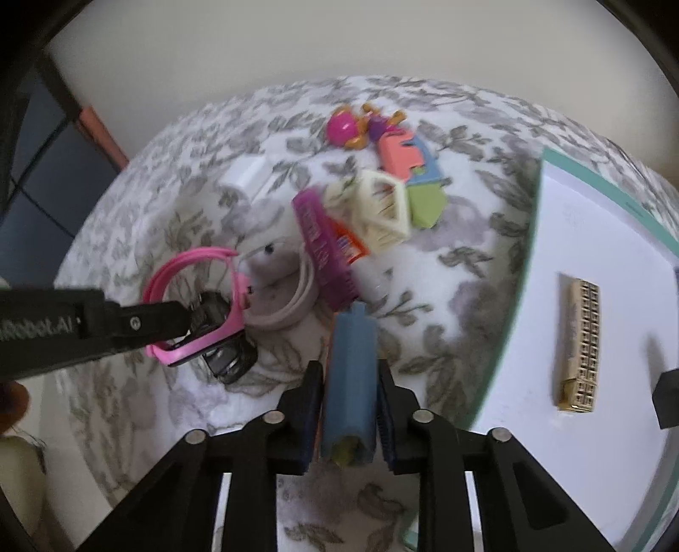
### I'm trying to figure out if the surface at (x=492, y=184) or the surface at (x=362, y=185) is closer to the camera. Which?
surface at (x=362, y=185)

### Need to know how much deeper the surface at (x=362, y=359) is than the surface at (x=292, y=456). Give it in cm. Leave out the unit.
4

### What is the depth value of the surface at (x=538, y=309) (cm)? Leave out the unit.
13

### What's the camera's distance to the surface at (x=386, y=119) (cm)? Leave out the unit.
21

### the surface at (x=346, y=280) further than 6 cm from cam
yes

### Estimate the real-world distance between the surface at (x=362, y=359) and the surface at (x=292, y=456). Give it in cm. Leave out the unit.
5

